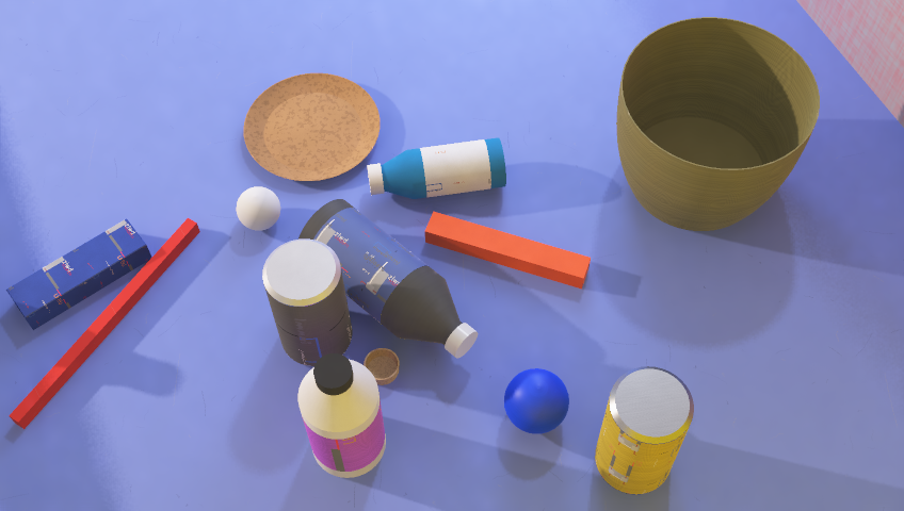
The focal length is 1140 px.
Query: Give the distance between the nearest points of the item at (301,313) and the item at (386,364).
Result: 2 cm
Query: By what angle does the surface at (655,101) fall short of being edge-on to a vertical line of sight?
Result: 15°
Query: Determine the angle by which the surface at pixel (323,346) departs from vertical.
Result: 0°
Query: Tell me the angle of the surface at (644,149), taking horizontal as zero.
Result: 89°
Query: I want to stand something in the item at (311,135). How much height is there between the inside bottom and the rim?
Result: 1 cm
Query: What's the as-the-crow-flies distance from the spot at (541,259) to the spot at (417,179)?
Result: 14 cm
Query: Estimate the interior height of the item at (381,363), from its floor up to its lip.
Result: 1 cm
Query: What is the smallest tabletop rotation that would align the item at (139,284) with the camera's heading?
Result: 33°
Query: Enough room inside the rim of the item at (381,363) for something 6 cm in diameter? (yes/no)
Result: no
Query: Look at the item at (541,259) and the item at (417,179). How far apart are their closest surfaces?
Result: 2 cm
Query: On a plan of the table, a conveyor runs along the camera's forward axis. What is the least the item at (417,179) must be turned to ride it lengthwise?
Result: 82°
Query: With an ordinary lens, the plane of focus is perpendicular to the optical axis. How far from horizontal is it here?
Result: 31°
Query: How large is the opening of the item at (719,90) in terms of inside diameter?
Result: 18 cm
